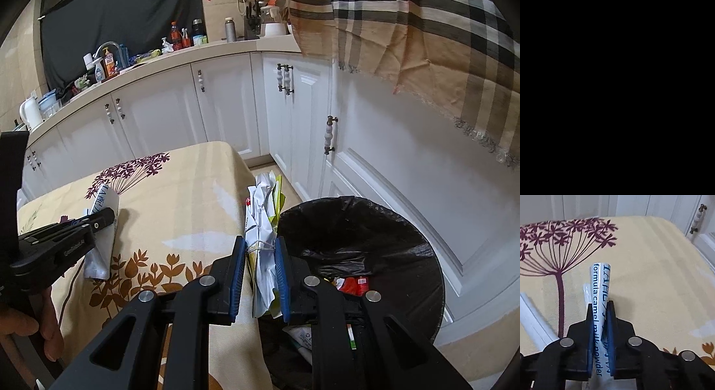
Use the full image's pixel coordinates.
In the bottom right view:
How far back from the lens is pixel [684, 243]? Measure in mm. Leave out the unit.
217
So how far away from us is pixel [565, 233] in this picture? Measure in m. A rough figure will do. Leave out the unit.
0.20
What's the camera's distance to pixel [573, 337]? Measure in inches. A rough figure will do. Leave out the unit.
4
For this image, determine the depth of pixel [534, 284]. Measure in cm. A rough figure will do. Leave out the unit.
15
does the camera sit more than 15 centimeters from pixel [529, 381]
no
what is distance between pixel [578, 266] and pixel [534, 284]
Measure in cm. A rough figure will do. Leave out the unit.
5
